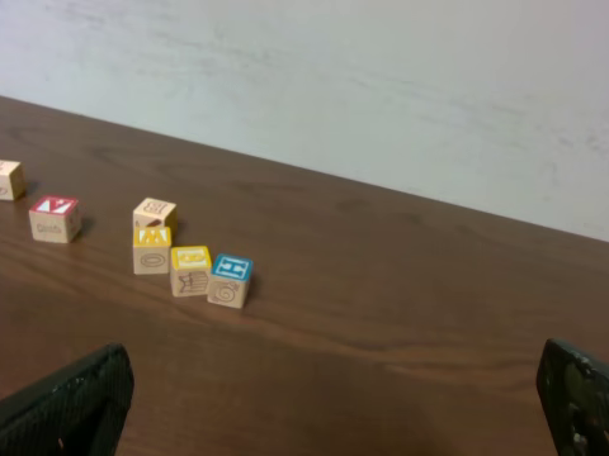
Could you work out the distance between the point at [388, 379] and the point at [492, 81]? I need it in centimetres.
40.2cm.
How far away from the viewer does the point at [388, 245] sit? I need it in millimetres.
468mm.
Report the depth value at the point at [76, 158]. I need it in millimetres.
506mm.
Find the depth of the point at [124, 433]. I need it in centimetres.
24.1cm.
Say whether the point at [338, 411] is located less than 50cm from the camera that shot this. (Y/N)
Y.
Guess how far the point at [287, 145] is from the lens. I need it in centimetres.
59.3cm.
